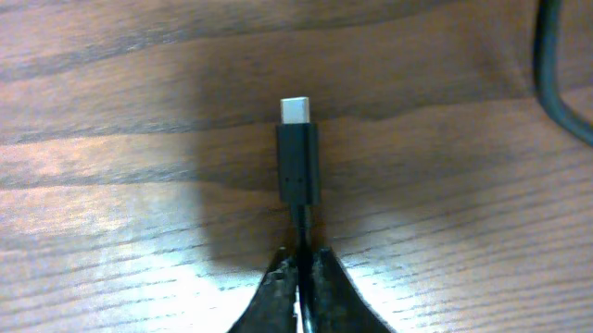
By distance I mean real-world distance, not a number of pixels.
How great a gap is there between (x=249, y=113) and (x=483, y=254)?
0.089m

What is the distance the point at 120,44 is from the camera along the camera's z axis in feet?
0.273

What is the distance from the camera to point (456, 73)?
0.086 metres

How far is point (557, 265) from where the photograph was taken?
0.100 meters

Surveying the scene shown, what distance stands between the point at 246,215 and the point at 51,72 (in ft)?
0.227

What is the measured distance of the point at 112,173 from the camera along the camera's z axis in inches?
3.57

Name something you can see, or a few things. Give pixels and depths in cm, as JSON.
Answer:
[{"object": "charger", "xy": [296, 171], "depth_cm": 8.4}]

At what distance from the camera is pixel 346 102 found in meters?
0.088

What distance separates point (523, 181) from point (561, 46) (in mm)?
40

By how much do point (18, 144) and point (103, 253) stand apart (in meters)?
0.041

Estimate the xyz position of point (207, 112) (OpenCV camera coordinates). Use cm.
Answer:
(-2.5, -1.5, 8.7)

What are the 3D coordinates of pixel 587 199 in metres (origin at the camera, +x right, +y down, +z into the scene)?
(0.094, 0.011, 0.095)

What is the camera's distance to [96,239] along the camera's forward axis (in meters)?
0.095

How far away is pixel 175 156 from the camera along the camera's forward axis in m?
0.090

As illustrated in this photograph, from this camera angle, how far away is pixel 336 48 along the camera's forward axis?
8.4 cm
